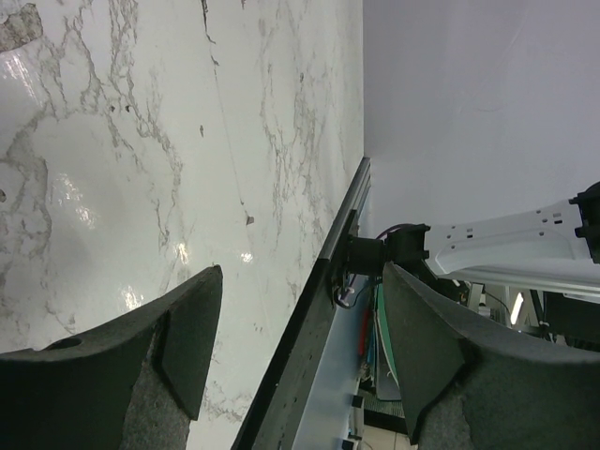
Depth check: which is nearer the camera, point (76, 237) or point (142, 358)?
point (142, 358)

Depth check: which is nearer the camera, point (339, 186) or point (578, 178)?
point (339, 186)

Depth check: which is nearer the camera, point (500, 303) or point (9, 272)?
point (9, 272)

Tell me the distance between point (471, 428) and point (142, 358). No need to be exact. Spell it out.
seven centimetres

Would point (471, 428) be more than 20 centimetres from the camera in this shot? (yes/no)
no

